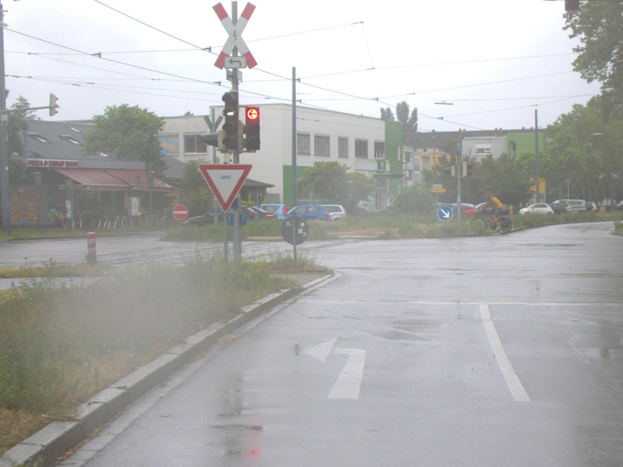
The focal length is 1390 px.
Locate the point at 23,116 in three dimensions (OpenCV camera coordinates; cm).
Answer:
(-1454, -589, 7029)

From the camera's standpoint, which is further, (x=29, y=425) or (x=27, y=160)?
(x=27, y=160)

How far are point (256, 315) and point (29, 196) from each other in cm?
6369

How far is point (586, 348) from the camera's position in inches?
602

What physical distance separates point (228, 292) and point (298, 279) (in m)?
6.22

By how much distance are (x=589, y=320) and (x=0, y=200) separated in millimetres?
57377

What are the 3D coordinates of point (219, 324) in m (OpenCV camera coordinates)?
(-1.08, 1.05, 16.25)

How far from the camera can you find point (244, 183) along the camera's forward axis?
21230 millimetres

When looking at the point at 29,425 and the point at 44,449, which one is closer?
the point at 44,449

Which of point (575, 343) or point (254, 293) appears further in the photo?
point (254, 293)

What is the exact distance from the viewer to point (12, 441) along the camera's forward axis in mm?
8177

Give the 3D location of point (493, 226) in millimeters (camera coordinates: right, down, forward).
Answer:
(7140, -291, 54570)

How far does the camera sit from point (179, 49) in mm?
20920

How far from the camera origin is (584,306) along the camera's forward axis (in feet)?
67.7

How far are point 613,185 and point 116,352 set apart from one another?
52.0 feet

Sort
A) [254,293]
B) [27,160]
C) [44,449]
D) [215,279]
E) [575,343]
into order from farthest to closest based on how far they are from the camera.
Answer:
[27,160]
[254,293]
[215,279]
[575,343]
[44,449]

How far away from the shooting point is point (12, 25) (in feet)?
200

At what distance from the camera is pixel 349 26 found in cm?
2094

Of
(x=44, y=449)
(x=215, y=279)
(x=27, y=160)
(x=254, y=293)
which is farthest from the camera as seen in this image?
(x=27, y=160)

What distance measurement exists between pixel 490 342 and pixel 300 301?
5.84 m

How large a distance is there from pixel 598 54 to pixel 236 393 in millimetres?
53374

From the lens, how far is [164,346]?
13.2 metres

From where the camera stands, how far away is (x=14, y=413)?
9028 millimetres
